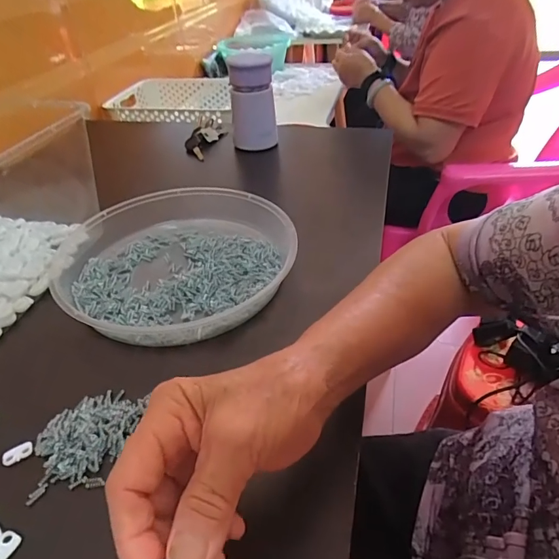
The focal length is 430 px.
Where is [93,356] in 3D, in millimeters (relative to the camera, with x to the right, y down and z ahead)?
(-161, 66, 370)

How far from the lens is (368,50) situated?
106.1cm

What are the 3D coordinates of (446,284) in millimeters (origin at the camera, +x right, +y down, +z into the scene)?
(122, 4, 314)

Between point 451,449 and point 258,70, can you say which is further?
point 258,70

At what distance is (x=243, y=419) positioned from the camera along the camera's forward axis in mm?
190

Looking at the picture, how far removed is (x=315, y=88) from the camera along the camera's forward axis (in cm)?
135.0

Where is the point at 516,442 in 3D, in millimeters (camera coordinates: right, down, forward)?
(196, 135, 354)

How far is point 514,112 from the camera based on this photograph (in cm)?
93.8

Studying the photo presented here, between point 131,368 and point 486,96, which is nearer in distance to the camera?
point 131,368

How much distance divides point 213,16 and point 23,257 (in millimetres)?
1580

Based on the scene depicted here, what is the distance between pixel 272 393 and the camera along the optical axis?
20.0 centimetres

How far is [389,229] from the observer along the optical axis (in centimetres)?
106.6

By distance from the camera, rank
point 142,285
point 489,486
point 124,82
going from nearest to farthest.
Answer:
point 489,486
point 142,285
point 124,82

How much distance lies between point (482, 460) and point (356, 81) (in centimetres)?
93.2

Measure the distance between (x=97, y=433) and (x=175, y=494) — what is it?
11.8 centimetres

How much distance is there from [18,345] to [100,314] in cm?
7.5

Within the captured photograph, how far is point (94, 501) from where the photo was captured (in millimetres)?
271

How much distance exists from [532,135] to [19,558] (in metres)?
1.42

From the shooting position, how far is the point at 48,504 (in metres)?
0.27

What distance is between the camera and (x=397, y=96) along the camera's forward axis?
0.97 meters

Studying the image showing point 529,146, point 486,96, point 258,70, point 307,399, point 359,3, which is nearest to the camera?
point 307,399

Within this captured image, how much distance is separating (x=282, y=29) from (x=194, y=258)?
1.75m
